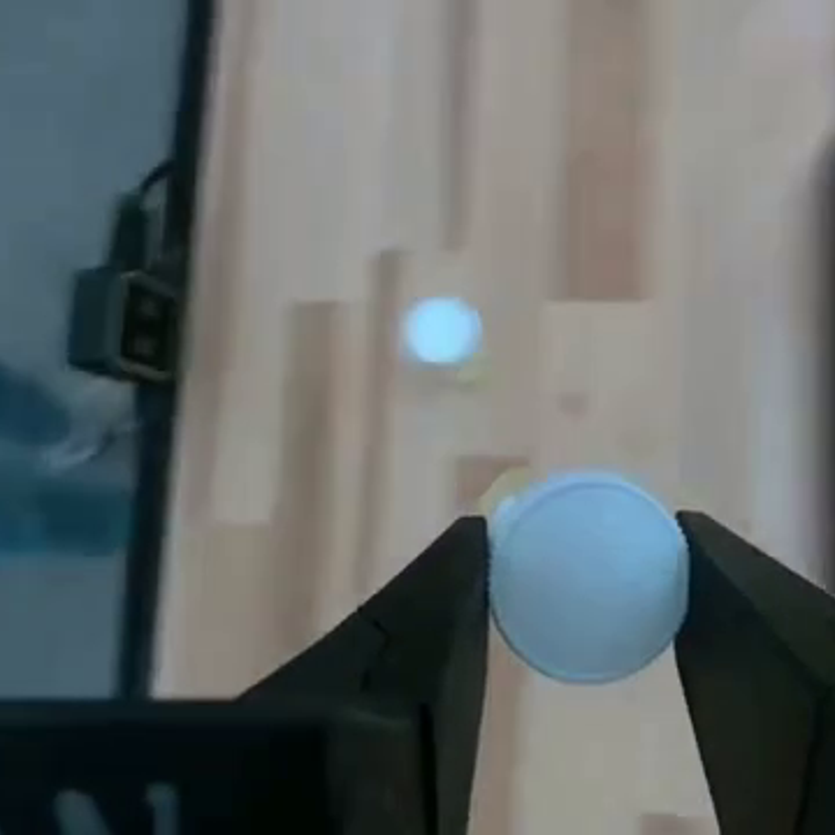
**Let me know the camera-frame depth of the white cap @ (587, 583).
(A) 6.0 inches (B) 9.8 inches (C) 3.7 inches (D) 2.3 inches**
C

